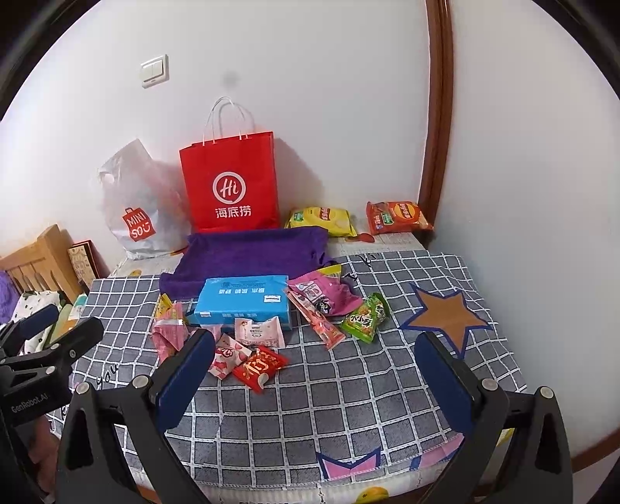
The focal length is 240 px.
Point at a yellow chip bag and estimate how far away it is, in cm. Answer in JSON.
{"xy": [334, 219], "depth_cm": 64.2}
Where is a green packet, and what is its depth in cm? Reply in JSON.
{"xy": [362, 322], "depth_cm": 35.8}
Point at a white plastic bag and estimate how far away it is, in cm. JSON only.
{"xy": [143, 210], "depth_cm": 47.7}
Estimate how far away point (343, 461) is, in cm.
21.5
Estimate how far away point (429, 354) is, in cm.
8.9
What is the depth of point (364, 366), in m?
0.321
